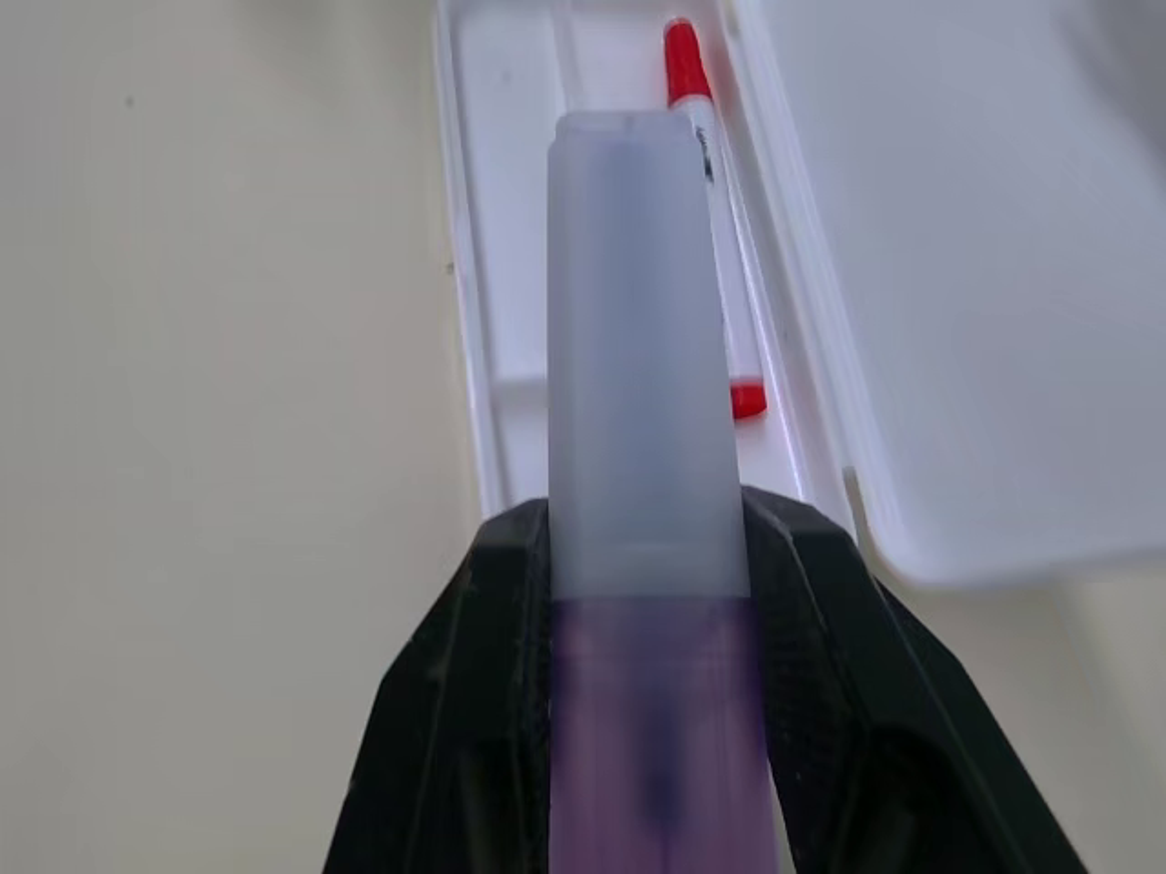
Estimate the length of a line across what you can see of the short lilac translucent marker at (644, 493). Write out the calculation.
Physical size ≈ 2.4 cm
Endpoints: (551, 493), (738, 493)
Size in the image = 738 − 551 = 187 px
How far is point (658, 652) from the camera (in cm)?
8.2
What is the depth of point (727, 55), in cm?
21.7
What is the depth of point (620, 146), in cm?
10.9
